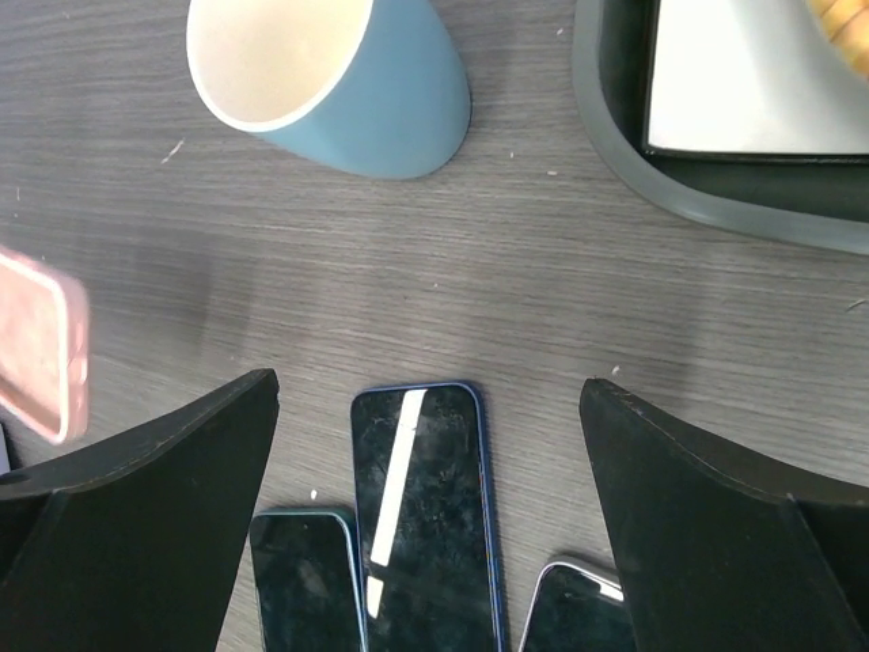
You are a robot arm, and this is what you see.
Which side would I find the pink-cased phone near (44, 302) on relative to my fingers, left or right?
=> left
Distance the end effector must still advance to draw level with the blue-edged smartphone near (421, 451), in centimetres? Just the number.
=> 3
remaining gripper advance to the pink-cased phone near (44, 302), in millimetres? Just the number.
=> 76
